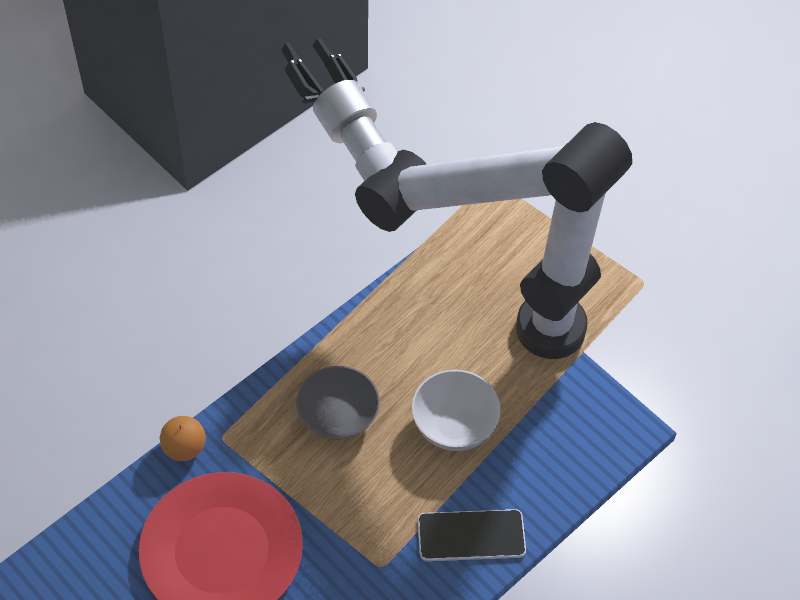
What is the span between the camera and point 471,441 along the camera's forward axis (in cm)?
236.5

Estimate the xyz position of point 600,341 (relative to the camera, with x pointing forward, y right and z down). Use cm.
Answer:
(331.8, 44.2, 9.2)

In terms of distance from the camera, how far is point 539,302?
236.0 cm

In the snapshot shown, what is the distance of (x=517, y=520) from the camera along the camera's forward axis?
229.5cm

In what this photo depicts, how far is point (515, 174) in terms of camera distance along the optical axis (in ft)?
7.07

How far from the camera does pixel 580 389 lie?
243.4 cm

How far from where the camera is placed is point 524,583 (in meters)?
3.00

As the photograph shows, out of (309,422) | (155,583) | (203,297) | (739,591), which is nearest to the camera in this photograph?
(155,583)

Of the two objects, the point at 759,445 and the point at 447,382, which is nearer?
the point at 447,382

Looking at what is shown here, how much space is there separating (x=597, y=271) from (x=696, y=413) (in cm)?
97.2

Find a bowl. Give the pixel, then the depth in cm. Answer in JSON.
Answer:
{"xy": [456, 409], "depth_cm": 240.3}

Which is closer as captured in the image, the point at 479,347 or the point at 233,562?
the point at 233,562

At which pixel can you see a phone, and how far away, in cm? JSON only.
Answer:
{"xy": [471, 535], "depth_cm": 228.0}

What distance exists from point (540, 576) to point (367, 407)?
803 millimetres

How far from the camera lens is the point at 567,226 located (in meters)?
2.19

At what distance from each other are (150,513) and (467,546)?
482 millimetres

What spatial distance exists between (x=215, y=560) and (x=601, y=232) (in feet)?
5.04

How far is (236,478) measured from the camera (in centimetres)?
231.4

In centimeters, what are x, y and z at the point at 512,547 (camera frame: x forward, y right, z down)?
(227.1, 17.0, 37.4)
